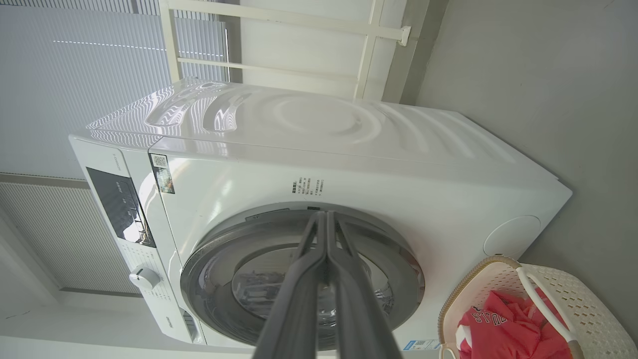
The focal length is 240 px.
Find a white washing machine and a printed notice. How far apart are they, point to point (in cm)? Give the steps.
White washing machine: at (218, 160), depth ≈ 36.0 cm
Printed notice: at (306, 185), depth ≈ 38.0 cm
Difference across the image ≈ 13.6 cm
Depth difference = 38.0 - 36.0 = 2.0 cm
Distance = sqrt(difference across the image^2 + depth difference^2) = sqrt(13.6^2 + 2.0^2) = 13.7 cm
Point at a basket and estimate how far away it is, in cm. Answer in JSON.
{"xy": [583, 335], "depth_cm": 30.3}
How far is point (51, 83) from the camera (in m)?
1.25
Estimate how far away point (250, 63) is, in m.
1.23
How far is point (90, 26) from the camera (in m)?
1.14
